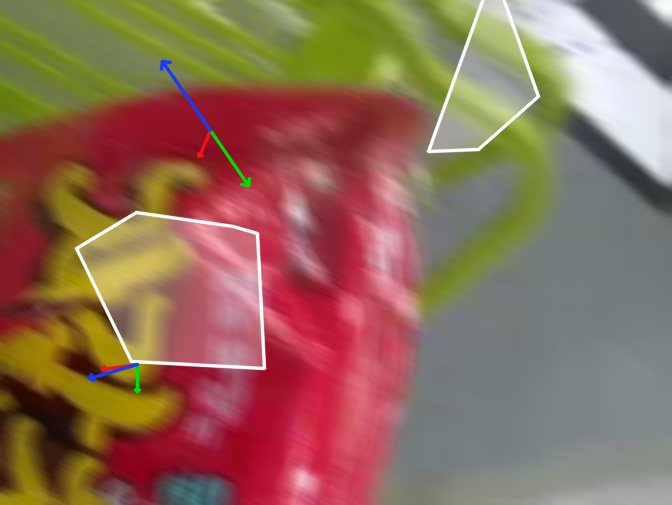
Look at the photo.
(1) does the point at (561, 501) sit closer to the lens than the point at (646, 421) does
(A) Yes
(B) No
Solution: A
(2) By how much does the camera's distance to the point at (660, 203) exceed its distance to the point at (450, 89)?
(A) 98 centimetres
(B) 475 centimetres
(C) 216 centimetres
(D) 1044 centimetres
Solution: C
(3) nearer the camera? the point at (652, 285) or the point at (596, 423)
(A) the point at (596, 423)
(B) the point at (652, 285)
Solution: A
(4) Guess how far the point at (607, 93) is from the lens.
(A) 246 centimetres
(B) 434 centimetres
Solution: A
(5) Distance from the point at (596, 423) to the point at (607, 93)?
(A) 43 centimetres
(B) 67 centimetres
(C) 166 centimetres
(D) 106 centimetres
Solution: D
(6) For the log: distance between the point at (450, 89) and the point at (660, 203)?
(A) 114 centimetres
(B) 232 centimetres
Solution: B
